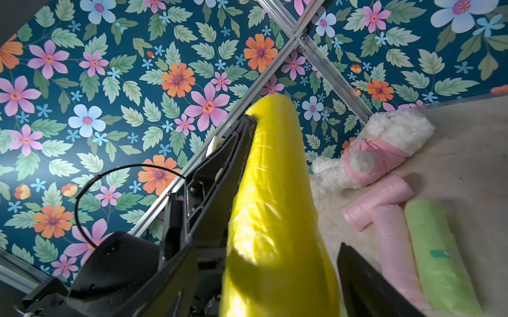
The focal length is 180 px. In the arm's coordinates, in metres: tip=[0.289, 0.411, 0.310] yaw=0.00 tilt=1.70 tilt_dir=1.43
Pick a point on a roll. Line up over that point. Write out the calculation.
Roll: pixel (274, 205)
Going straight down, the gripper lands at: (263, 255)
Gap right in the picture ≈ 0.026 m
Gap up in the picture ≈ -0.003 m
Picture right, in the arm's axes = (cos(yaw), sin(yaw)) = (cos(0.00), sin(0.00)) = (1.000, 0.000)
Picture up, in the arm's axes = (-sin(yaw), cos(yaw)) = (0.000, 1.000)
Move = gap right · picture right + gap up · picture up = 0.026 · (1.000, 0.000) + (-0.003) · (0.000, 1.000) = (0.026, -0.003) m
Target = tip + move = (0.289, 0.411) + (0.026, -0.003) = (0.315, 0.408) m
Distance to move = √(0.026² + (-0.003)²) = 0.026 m
Lined up before the move (within 0.02 m)? 0.026 ≥ 0.02, so no
